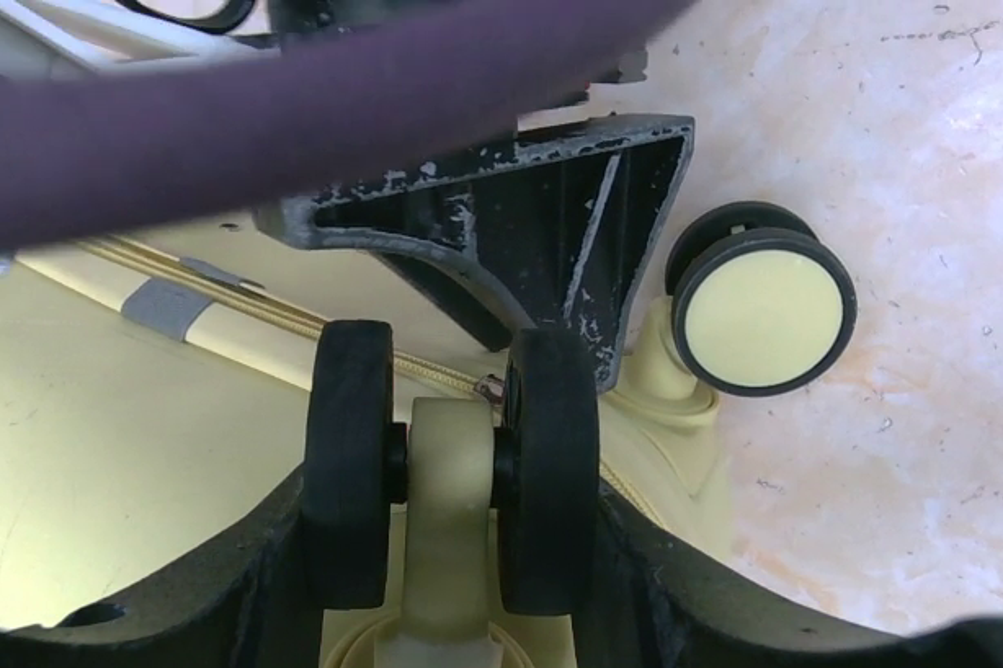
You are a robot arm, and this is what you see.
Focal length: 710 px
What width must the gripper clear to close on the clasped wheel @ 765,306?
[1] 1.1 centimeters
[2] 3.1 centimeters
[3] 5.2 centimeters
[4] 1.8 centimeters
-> [3] 5.2 centimeters
